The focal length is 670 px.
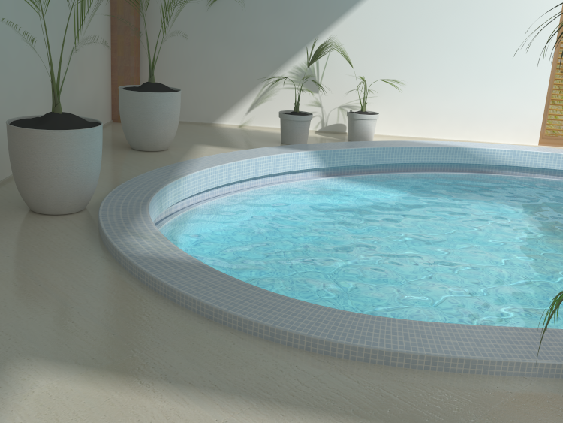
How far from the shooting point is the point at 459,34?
8.60m

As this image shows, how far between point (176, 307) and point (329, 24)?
6041 millimetres

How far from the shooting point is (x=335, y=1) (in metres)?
8.53

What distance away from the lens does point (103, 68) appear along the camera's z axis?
824 centimetres

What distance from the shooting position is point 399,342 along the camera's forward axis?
3.07 metres

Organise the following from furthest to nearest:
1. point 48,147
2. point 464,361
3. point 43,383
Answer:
1. point 48,147
2. point 464,361
3. point 43,383

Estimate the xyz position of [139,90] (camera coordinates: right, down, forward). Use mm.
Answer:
(-1474, -1259, 6941)

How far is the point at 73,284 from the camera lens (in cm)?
367

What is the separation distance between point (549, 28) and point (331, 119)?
3.02 m

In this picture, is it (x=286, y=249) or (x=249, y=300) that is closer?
(x=249, y=300)

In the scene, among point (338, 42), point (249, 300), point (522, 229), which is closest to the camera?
point (249, 300)

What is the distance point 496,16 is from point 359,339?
6.71m

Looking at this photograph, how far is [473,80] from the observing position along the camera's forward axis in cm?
876

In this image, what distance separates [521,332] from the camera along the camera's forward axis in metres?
3.25

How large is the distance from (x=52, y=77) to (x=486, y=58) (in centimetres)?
594

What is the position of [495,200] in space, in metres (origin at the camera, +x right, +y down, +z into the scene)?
(2.28, -0.12, 7.10)

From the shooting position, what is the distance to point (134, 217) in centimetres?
463

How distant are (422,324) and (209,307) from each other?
106cm

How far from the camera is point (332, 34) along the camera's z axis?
865 cm

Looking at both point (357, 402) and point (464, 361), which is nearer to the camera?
point (357, 402)

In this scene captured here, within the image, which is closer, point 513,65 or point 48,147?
point 48,147

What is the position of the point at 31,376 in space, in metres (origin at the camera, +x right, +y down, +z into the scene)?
(-1.03, 0.68, 2.76)

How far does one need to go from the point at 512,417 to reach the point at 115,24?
7201mm
